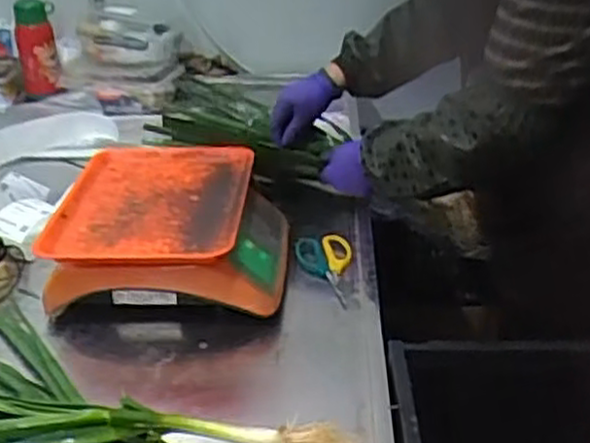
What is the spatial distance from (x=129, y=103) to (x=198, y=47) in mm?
175

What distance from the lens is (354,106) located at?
136.9cm

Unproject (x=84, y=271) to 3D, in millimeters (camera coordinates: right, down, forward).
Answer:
(-246, 58, 897)

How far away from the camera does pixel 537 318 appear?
3.761ft

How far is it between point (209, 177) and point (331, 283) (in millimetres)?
219

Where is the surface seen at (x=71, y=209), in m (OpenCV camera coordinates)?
(-0.279, -0.015, 0.958)

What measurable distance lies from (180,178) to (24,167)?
1.374ft

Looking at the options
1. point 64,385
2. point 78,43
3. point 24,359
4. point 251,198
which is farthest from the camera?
point 78,43

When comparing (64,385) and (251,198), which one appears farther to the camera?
(251,198)

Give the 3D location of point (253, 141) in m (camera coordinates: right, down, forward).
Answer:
(-0.064, -0.123, 1.171)

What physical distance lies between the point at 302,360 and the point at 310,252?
20.6 cm

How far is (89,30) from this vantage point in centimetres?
149.7

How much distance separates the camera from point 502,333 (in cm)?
117.4

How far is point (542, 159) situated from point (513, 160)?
3.5cm

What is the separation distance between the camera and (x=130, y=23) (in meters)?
1.463

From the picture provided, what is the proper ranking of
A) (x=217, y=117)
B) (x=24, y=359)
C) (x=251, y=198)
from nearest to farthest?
(x=24, y=359) → (x=251, y=198) → (x=217, y=117)

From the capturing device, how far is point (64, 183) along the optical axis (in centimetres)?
137.3

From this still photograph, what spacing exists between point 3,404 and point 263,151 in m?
0.533

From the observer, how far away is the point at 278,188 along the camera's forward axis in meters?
1.211

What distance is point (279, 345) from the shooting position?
0.917 metres

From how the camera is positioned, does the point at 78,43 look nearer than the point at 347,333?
No

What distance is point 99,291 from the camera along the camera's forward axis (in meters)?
0.924
